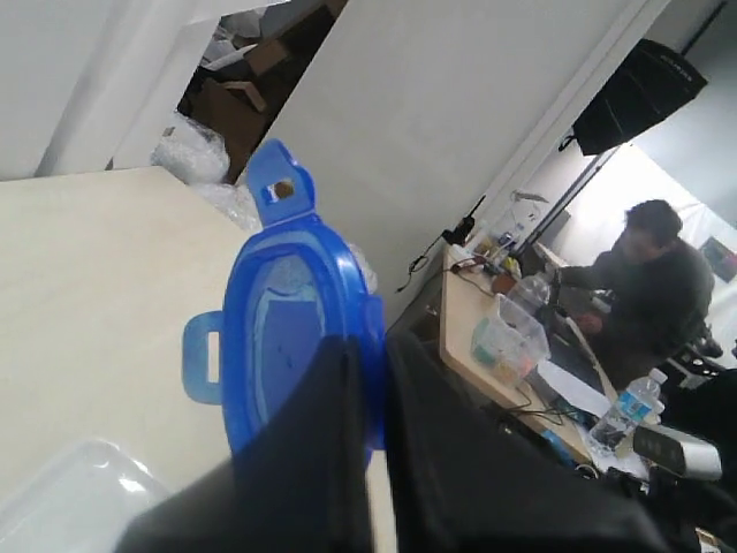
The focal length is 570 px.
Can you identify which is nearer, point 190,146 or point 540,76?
point 190,146

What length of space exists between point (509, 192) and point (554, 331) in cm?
73.5

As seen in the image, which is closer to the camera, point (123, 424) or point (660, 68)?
point (123, 424)

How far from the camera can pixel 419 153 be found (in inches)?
98.27

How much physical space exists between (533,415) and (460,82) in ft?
5.158

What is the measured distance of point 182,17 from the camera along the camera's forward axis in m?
0.782

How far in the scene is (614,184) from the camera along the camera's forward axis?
418.4 centimetres

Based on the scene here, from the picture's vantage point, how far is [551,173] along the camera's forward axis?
425.5 centimetres

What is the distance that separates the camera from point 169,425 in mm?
516

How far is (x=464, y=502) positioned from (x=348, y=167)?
8.471 feet

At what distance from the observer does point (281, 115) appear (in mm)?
2646

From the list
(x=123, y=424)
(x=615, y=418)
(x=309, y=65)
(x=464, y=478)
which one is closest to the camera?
(x=464, y=478)

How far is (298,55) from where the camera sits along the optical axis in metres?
2.723

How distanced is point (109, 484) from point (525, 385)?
1087 millimetres

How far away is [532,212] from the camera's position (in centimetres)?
216.1

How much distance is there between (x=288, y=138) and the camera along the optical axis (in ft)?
8.761

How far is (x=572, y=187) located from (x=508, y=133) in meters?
2.094

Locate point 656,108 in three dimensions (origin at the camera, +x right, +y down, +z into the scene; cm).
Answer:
(172.8, -84.0, 340.2)

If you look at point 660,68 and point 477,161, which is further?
point 660,68

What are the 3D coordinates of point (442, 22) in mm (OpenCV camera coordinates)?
(316, -937, 2346)

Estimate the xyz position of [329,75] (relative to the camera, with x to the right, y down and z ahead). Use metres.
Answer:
(-0.161, -0.778, 2.530)

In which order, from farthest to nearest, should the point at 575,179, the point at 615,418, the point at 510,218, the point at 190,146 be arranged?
the point at 575,179 > the point at 510,218 > the point at 190,146 > the point at 615,418

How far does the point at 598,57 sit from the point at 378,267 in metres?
1.274
